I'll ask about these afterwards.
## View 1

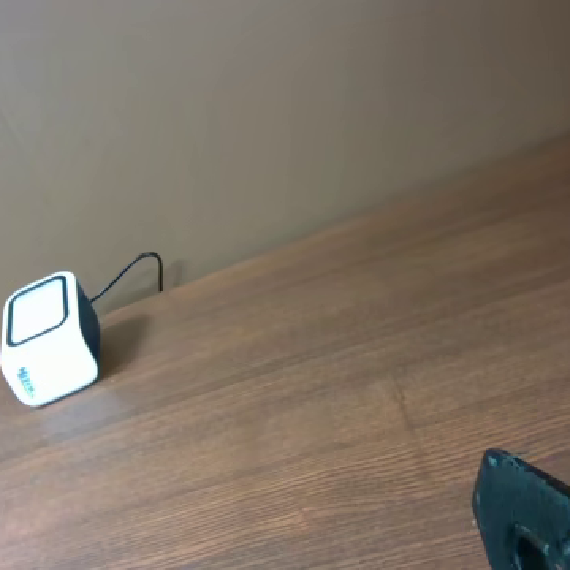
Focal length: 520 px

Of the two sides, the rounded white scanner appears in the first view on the left.
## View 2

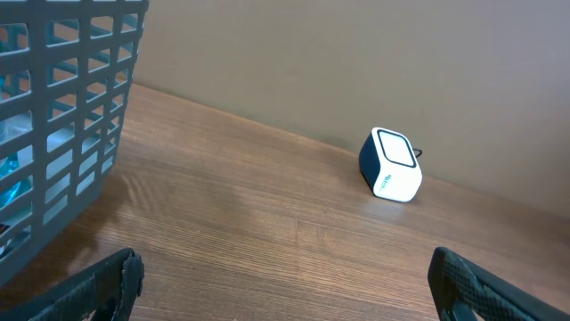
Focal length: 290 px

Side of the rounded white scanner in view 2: right.
